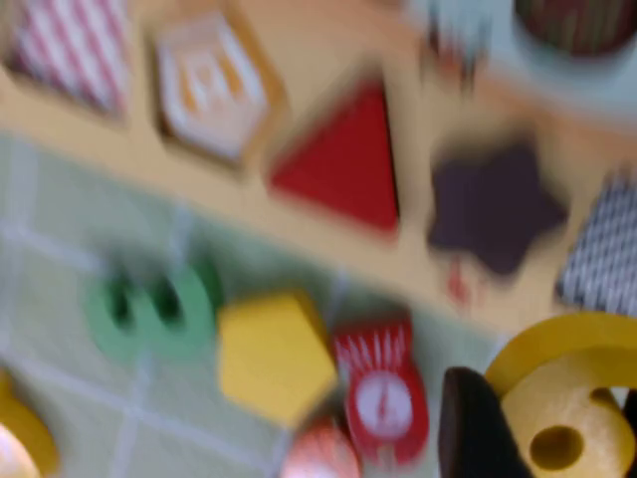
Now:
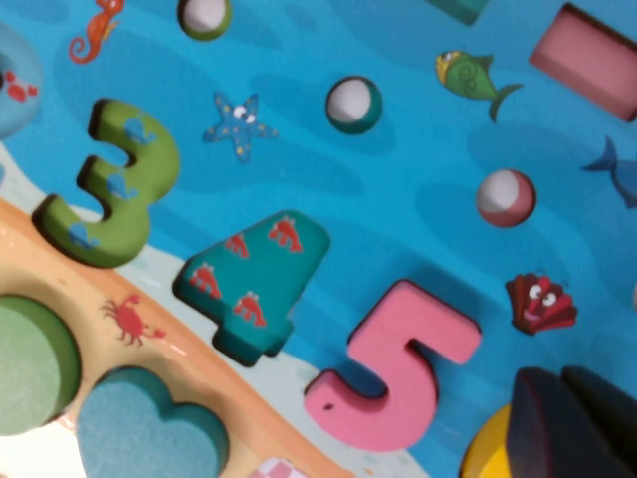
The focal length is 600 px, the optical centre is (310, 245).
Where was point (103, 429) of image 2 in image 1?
out of view
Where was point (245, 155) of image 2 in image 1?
out of view
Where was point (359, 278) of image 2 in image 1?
out of view
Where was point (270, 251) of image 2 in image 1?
out of view
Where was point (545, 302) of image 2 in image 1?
out of view
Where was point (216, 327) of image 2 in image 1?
out of view
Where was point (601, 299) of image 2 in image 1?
out of view
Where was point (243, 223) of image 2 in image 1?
out of view
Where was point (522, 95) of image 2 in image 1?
out of view
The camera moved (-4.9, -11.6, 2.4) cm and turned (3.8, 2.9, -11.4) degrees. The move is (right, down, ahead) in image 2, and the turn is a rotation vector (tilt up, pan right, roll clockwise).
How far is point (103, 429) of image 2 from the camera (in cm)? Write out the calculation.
Same point in image 1: out of view, so can't triangulate
Estimated depth: about 14.1 cm
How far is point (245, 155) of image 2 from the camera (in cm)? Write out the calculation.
Same point in image 1: out of view, so can't triangulate
Estimated depth: about 13.6 cm
